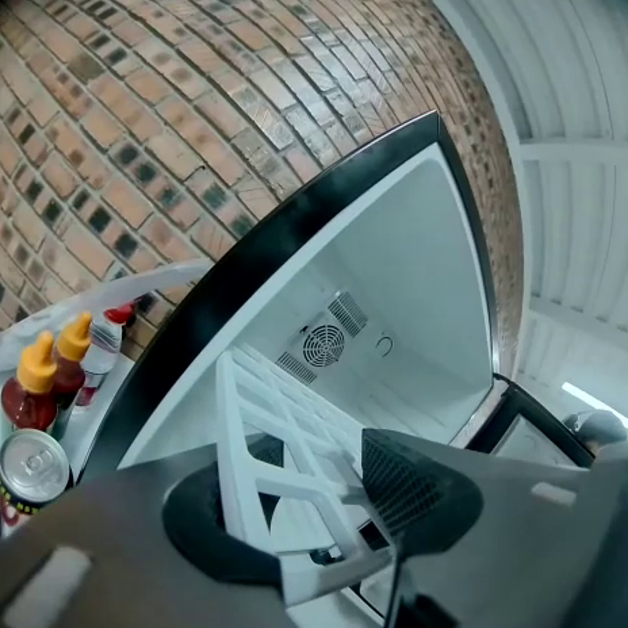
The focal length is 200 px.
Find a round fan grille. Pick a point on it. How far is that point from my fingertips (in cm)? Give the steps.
Where the fingertips would meet: at (333, 430), depth: about 11.0 cm
Round fan grille: at (324, 344), depth: about 35.8 cm
Forward = object depth - fingertip depth = 35.8 - 11.0 = 24.8 cm
Right of the fingertips: about 0.1 cm
Down from the fingertips: about -3.9 cm
Total distance = sqrt(forward^2 + right^2 + down^2) = sqrt(24.8^2 + 0.1^2 + (-3.9)^2) = 25.1 cm
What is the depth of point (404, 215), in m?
0.170
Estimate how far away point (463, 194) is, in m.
0.123
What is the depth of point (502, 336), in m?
1.270
